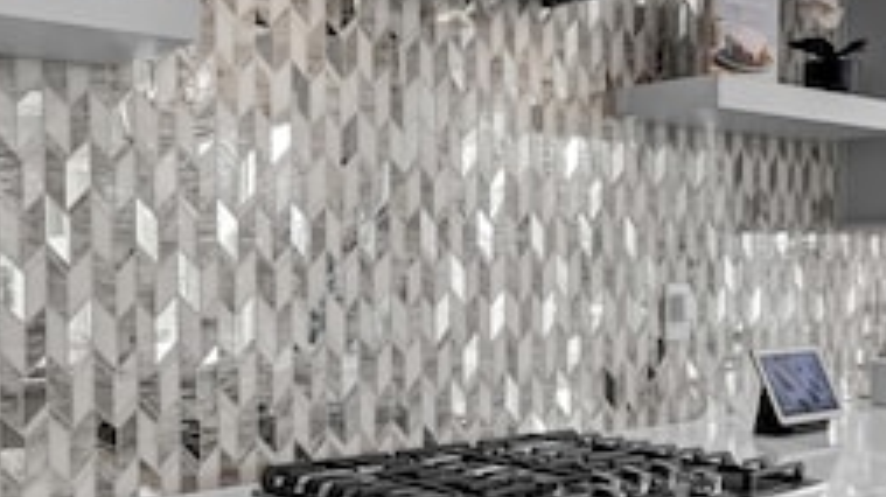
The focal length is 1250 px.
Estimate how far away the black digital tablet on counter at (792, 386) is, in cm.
253.5
